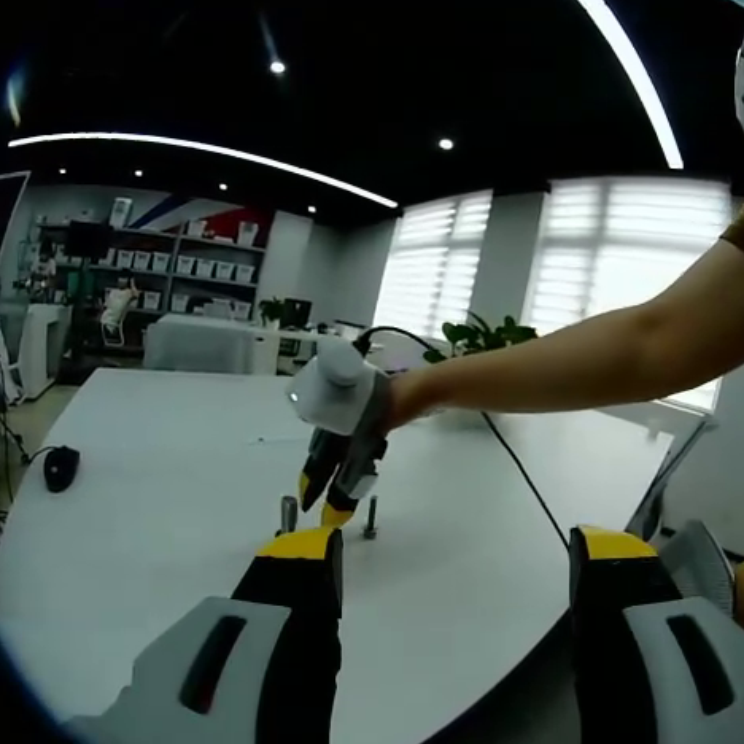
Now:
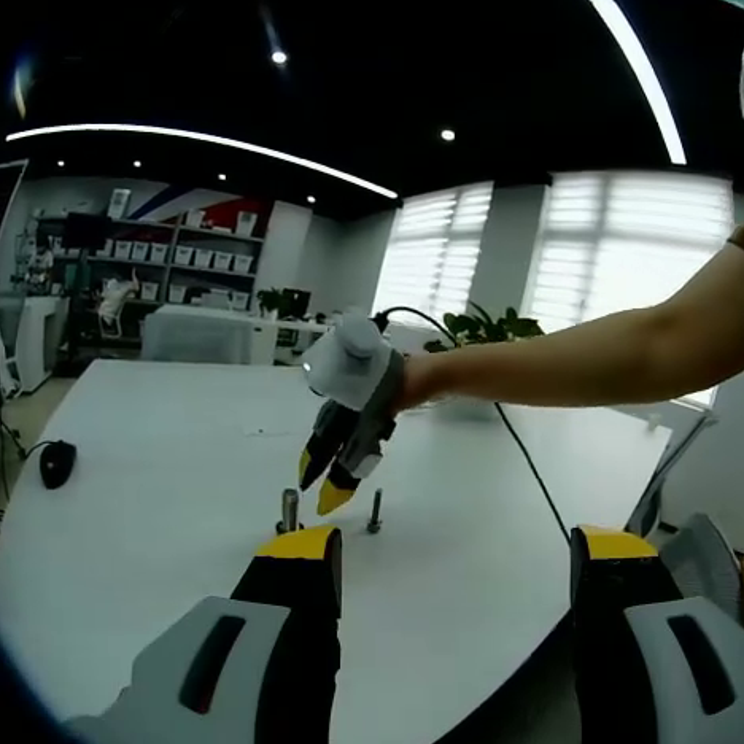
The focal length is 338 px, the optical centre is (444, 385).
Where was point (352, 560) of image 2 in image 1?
[351, 563]
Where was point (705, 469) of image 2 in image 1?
[706, 474]
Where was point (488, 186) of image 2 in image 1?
[488, 195]
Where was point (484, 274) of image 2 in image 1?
[484, 282]
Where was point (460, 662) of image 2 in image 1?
[453, 665]
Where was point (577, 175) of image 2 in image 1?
[576, 182]
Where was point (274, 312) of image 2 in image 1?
[276, 322]
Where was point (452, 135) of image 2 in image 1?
[450, 145]
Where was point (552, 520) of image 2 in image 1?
[549, 528]
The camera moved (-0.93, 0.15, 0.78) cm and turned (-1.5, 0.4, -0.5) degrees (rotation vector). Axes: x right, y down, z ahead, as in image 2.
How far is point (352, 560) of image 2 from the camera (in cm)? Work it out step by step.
Match in image 1: (351, 563)
Lens distortion: too large to triangulate
Depth by eye: about 33.0 cm
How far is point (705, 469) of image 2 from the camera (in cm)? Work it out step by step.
Match in image 1: (706, 474)
Lens distortion: too large to triangulate
Depth by eye: about 168.7 cm
